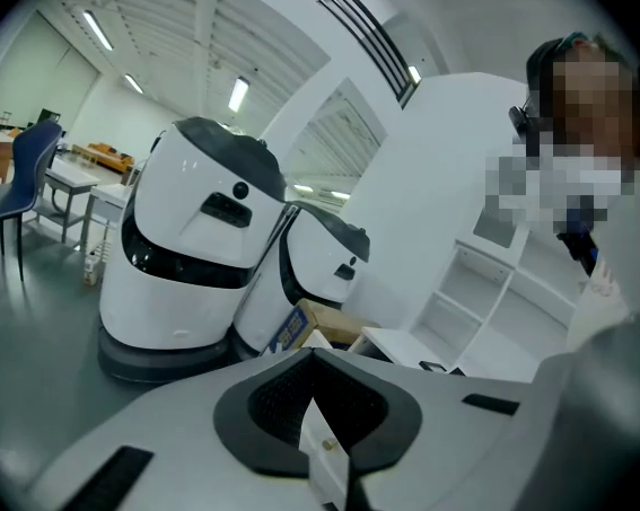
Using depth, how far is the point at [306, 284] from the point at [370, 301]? around 0.570 m
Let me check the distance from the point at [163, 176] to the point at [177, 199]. around 0.077 m
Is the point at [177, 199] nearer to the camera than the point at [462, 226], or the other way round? the point at [177, 199]
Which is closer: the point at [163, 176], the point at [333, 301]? the point at [163, 176]
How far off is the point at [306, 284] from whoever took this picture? around 0.786 m
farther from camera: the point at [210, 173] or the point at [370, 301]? the point at [370, 301]
